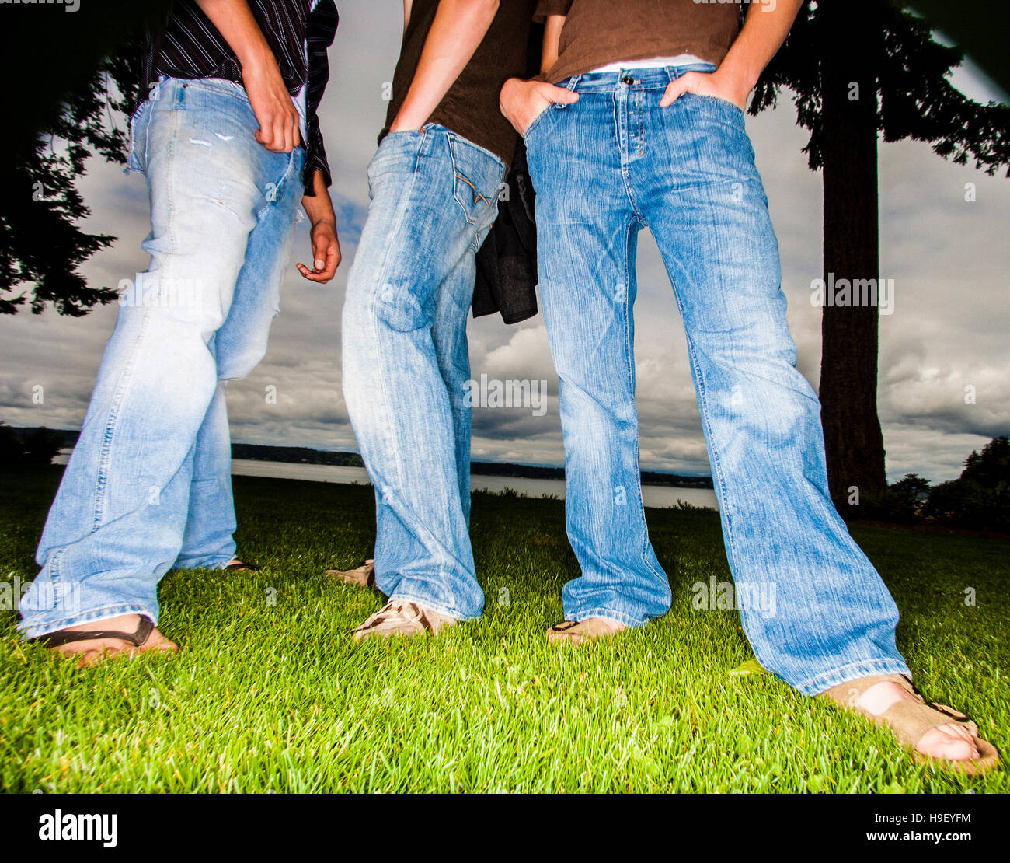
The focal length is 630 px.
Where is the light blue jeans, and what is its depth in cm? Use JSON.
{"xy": [728, 367], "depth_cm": 92.4}
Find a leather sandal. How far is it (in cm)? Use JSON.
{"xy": [917, 721], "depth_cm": 72.4}
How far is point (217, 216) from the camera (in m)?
1.010
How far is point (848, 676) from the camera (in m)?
0.794
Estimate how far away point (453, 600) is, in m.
1.065
